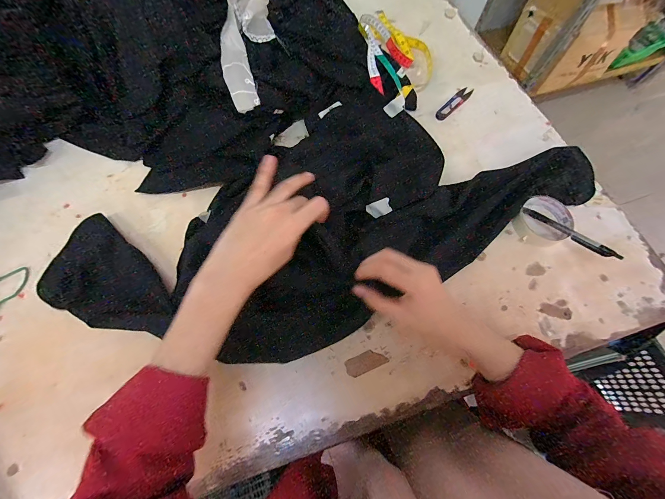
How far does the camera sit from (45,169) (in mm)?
480

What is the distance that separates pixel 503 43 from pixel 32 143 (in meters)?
1.853

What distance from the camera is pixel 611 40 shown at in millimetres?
1262

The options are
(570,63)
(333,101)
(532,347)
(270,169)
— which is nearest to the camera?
(270,169)

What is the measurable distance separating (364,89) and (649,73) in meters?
2.226

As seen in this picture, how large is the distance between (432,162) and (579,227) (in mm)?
259

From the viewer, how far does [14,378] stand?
362mm

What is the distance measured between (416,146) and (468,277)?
0.784 feet

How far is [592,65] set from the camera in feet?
4.370

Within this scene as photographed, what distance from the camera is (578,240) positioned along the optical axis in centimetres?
42.0

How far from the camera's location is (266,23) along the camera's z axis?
0.478 m

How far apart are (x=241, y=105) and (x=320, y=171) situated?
0.535 ft

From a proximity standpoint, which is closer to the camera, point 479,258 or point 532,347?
point 532,347

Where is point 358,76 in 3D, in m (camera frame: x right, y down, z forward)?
(0.047, -0.316, 0.512)

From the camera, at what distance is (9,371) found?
0.363 metres

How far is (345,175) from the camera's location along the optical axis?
47.0 cm

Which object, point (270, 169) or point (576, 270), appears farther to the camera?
point (576, 270)

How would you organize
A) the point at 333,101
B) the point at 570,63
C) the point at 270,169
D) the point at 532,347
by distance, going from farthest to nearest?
the point at 570,63, the point at 333,101, the point at 532,347, the point at 270,169

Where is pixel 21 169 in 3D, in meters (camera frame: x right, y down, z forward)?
(-0.522, -0.133, 0.470)

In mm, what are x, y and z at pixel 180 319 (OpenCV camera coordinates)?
(-131, 60, 242)

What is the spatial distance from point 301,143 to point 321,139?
3.7 centimetres

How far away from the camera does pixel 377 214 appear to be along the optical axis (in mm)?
422
